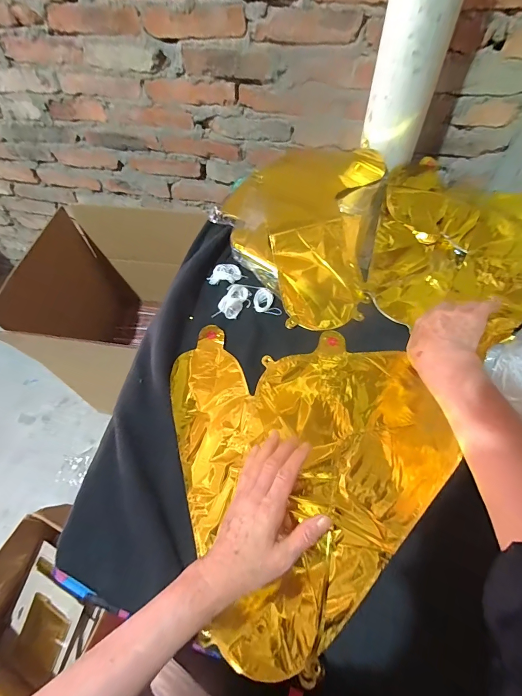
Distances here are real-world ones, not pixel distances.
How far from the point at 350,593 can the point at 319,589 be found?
0.033 m

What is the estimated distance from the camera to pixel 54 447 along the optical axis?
44.94 inches

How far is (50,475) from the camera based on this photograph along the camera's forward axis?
3.599 feet

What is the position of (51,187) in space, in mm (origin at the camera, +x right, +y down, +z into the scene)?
(-683, -521, 1125)

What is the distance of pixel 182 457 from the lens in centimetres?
44.5

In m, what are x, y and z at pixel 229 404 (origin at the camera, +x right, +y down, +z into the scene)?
(-0.044, 0.079, 0.483)

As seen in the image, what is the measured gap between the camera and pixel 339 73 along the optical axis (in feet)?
2.257

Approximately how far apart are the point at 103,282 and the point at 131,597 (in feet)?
3.284

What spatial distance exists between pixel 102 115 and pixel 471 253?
3.003ft

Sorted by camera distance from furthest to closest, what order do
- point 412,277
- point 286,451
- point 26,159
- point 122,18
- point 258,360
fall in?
1. point 26,159
2. point 122,18
3. point 412,277
4. point 258,360
5. point 286,451

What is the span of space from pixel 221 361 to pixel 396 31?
0.580 m

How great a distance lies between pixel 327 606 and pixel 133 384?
0.365 metres

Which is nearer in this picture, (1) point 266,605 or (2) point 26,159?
(1) point 266,605

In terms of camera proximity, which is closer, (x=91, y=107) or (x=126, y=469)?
(x=126, y=469)

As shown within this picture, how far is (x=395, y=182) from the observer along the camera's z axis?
0.660 meters

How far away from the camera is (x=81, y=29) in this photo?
0.725 metres

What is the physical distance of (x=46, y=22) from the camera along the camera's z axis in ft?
2.383

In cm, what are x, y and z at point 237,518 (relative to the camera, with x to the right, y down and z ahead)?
(-2.5, 18.4, 37.2)

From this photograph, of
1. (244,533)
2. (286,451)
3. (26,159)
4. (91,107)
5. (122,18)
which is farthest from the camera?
(26,159)

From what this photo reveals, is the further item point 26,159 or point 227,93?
point 26,159

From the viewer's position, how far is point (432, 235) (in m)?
0.597

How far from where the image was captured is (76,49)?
76.9 cm

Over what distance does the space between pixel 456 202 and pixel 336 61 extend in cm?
36.4
